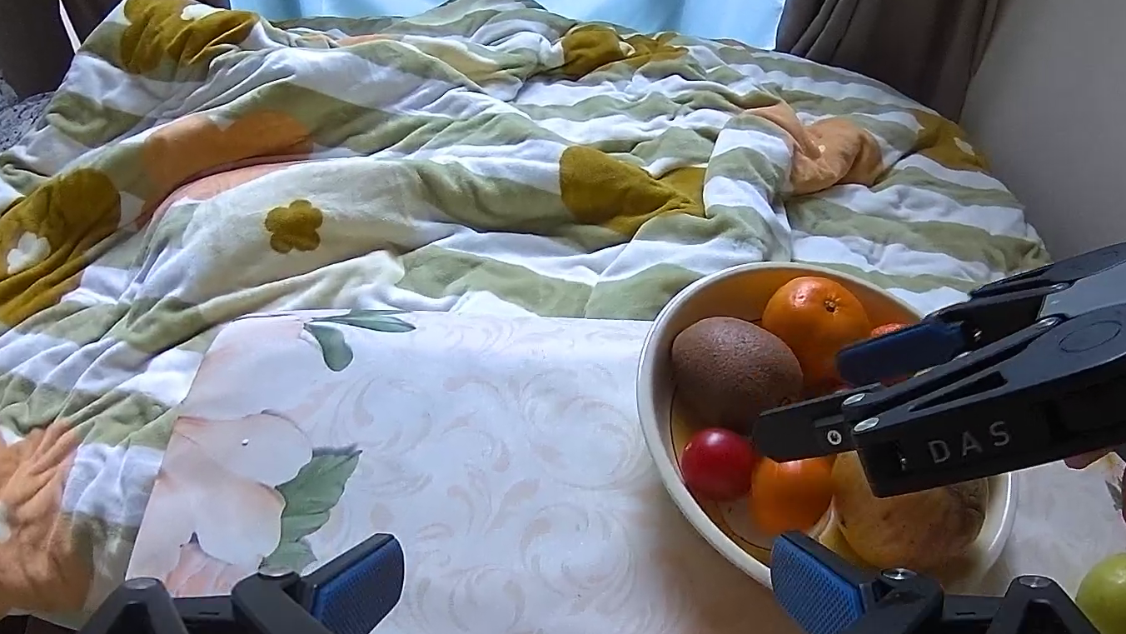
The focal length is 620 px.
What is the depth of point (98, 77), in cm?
62.8
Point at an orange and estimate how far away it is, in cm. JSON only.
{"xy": [816, 316], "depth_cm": 28.0}
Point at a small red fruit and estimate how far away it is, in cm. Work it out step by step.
Position in the image: (719, 462)
Endpoints: (681, 454), (752, 473)
Apparent span = sqrt((752 - 681)^2 + (473 - 454)^2) = 73 px
Physical span ≈ 3.1 cm
Distance from the camera = focal length * physical span / apparent span = 620 * 3.1 / 73 = 26.3 cm
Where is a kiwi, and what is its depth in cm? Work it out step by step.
Position in the image: (733, 371)
Endpoints: (681, 404), (779, 339)
Apparent span = sqrt((779 - 681)^2 + (404 - 339)^2) = 118 px
Physical span ≈ 5.4 cm
Distance from the camera = focal length * physical span / apparent span = 620 * 5.4 / 118 = 28.4 cm
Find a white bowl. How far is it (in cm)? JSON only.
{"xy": [737, 293], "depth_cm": 31.6}
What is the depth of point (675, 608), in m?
0.238
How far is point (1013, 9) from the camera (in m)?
0.852
